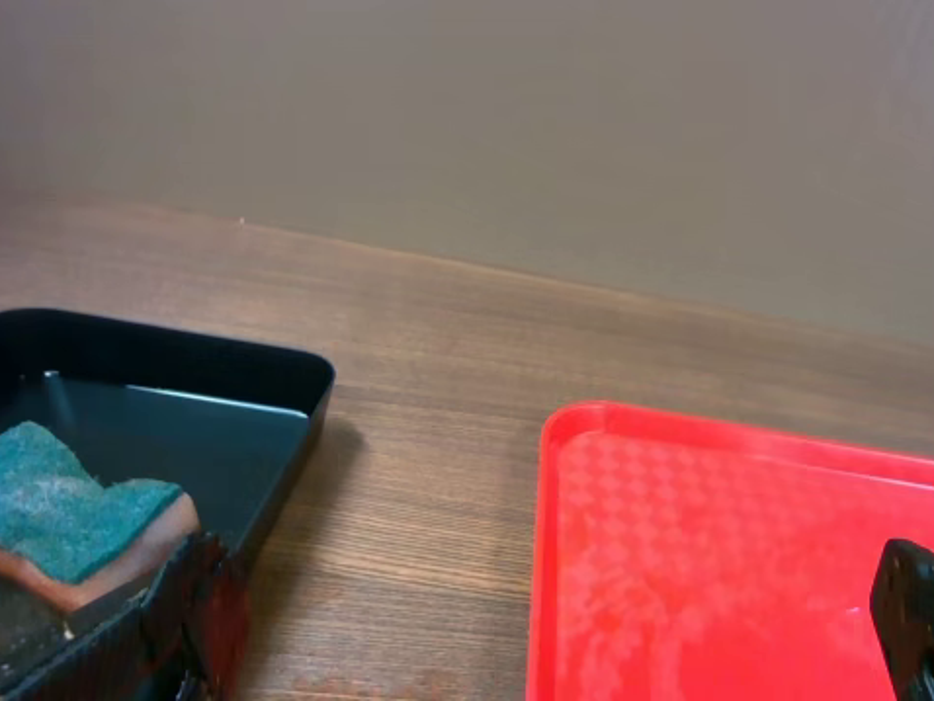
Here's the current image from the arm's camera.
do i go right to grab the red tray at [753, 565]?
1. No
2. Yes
2
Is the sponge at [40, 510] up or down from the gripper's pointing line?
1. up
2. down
2
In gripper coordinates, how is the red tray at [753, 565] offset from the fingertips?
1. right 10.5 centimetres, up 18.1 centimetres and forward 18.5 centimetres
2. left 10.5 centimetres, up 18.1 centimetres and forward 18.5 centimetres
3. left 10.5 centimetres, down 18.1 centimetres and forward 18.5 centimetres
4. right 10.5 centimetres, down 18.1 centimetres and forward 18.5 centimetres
4
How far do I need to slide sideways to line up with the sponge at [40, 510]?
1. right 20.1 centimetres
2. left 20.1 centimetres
2
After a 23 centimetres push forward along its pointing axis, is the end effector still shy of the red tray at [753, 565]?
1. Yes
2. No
2
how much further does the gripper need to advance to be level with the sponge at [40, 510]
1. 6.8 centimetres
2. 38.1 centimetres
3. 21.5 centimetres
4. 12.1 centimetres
4
